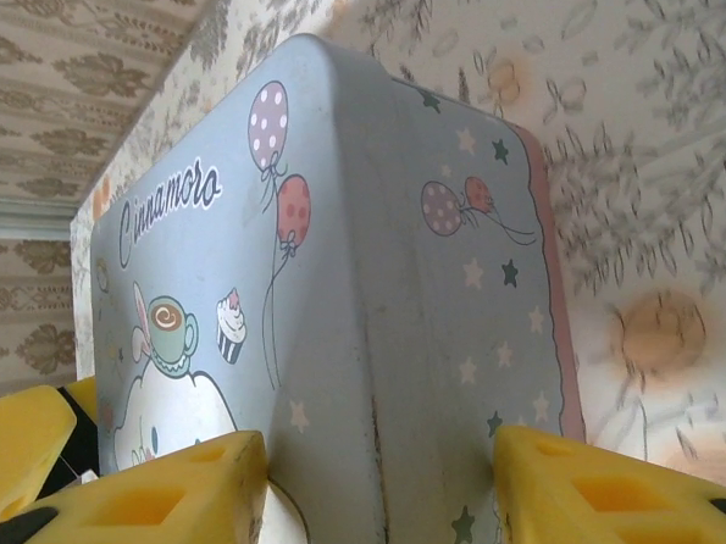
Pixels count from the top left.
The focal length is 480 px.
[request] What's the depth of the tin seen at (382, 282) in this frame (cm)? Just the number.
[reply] 7.9
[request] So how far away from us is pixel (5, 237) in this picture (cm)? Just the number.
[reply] 65.5
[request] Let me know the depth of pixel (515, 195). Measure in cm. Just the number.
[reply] 11.7
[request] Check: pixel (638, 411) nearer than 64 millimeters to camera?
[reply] No
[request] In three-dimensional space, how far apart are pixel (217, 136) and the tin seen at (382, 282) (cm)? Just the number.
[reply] 5.8
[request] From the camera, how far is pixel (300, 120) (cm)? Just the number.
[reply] 8.6
